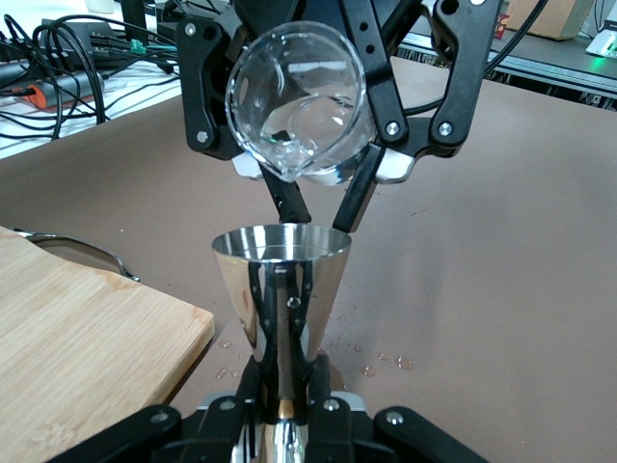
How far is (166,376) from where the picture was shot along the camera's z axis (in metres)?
0.199

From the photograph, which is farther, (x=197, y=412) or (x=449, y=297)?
(x=449, y=297)

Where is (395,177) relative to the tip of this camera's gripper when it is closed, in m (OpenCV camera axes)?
(0.048, -0.088, 0.004)

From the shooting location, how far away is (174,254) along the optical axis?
29.9cm

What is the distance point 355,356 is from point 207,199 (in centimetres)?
21.3

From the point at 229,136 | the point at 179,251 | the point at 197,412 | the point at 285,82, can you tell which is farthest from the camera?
the point at 179,251

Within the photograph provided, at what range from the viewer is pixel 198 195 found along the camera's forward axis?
0.370 meters

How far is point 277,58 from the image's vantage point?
5.99 inches

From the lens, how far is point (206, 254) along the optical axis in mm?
305

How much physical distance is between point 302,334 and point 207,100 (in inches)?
4.81

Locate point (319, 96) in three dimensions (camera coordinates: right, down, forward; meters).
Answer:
(0.003, -0.058, 0.155)

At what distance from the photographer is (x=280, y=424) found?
0.125m

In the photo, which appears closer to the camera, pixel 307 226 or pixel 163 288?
pixel 307 226

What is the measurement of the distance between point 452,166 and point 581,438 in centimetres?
36.7

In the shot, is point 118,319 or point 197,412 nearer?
point 197,412

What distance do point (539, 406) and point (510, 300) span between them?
9.7 centimetres

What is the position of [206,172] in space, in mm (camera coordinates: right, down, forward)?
(-115, -69, 409)

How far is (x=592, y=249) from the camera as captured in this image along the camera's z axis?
0.398 metres

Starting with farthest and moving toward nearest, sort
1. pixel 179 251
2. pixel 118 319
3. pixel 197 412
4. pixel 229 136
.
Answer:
1. pixel 179 251
2. pixel 118 319
3. pixel 229 136
4. pixel 197 412

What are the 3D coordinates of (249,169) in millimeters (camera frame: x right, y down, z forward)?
(-30, -32, 182)

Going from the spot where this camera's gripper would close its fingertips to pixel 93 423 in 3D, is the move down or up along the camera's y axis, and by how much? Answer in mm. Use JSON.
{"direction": "down", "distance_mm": 27}

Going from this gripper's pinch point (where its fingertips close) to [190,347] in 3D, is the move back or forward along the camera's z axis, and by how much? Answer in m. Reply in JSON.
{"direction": "forward", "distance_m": 0.051}

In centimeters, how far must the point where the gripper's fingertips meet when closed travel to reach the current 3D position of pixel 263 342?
5.7

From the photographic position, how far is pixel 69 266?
0.248 m

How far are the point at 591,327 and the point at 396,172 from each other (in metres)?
0.255

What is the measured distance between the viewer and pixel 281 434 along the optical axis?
124 mm

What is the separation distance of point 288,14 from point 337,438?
16.5cm
